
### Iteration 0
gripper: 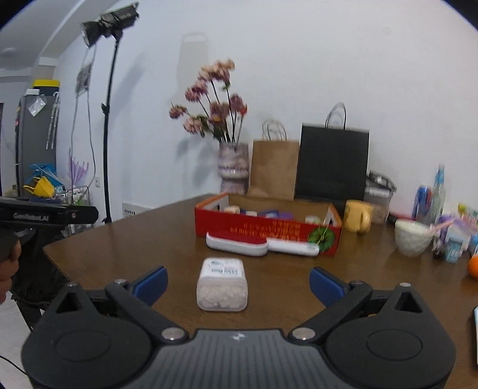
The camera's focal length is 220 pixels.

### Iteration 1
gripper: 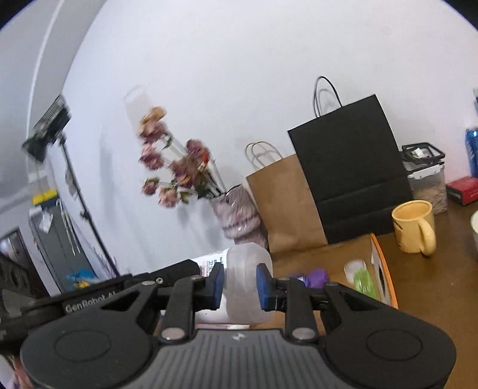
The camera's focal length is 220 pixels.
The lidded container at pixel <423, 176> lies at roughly 14.7 inches from the camera.
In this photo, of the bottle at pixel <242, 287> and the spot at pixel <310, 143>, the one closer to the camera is the bottle at pixel <242, 287>.
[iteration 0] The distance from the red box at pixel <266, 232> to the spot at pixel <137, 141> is 46.2 inches.
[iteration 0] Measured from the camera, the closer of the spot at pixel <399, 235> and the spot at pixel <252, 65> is the spot at pixel <399, 235>.
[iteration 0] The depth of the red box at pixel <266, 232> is 18.4 inches.
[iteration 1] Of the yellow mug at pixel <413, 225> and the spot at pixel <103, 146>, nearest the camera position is the yellow mug at pixel <413, 225>.
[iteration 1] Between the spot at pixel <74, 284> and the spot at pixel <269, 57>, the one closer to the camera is the spot at pixel <269, 57>.
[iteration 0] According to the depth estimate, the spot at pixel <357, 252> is 18.2 inches from the camera.
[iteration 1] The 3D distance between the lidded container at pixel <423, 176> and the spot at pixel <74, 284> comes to 115.5 inches.
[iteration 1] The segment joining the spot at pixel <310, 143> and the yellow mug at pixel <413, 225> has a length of 12.2 inches.
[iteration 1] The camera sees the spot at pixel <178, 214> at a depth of 40.0 inches.
